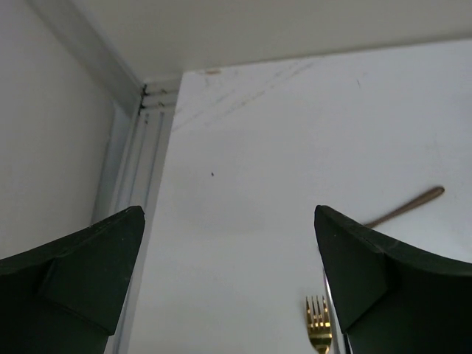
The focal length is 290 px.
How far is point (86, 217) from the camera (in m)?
0.491
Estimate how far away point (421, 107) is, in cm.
38.9
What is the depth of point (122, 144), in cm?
55.9
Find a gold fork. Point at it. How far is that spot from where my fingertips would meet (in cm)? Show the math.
Where the fingertips would meet: pixel (226, 212), depth ≈ 14.9 cm
Gold fork: pixel (318, 324), depth ≈ 31.0 cm
Ahead = object depth - fingertip depth = 31.0 - 14.9 = 16.1 cm
Right of the fingertips ≈ 9.3 cm
Down from the fingertips ≈ 13.9 cm
Distance = √(ahead² + right² + down²) = √(16.1² + 9.3² + 13.9²) = 23.2 cm
